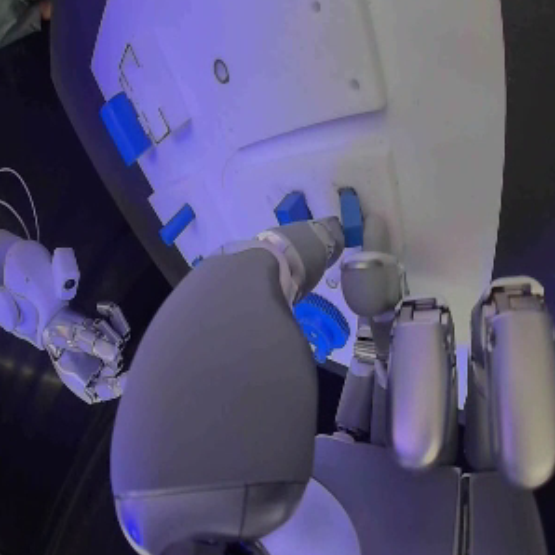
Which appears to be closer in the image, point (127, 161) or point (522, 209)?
point (522, 209)

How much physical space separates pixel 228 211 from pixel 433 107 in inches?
7.37

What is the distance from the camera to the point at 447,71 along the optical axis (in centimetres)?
7.3

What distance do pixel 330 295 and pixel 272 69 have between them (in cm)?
14.8

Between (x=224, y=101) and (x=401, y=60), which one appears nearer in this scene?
(x=401, y=60)

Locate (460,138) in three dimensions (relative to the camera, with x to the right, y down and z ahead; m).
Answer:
(0.076, -0.050, 0.084)

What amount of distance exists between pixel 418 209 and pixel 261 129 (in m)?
0.10

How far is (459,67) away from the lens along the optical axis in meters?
0.07

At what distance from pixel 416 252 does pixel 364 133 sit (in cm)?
6.4

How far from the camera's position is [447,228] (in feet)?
0.37

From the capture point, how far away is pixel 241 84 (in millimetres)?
134

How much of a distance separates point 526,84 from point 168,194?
335 mm

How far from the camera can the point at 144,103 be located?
0.19 m

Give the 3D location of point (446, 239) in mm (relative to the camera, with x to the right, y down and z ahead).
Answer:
(90, -18, 116)

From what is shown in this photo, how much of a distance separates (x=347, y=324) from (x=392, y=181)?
0.440ft

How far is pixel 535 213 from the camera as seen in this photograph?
0.07 metres

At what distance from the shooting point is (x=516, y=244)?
8.9cm

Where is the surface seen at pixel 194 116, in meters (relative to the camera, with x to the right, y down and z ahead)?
(-0.070, -0.103, 0.188)

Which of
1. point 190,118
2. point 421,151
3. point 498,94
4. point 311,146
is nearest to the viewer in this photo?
point 498,94

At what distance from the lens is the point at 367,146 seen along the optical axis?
4.45 inches

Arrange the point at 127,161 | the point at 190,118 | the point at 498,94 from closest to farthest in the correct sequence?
the point at 498,94 < the point at 190,118 < the point at 127,161

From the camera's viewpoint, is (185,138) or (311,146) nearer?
(311,146)

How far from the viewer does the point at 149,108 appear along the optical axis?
0.609 ft
